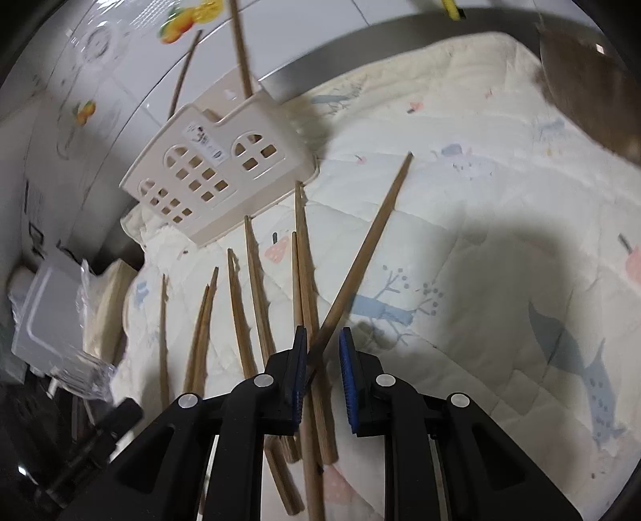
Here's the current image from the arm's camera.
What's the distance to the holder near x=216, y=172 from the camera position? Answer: 216 millimetres
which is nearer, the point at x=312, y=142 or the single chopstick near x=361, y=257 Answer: The single chopstick near x=361, y=257
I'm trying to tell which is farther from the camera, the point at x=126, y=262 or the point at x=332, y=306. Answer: The point at x=126, y=262
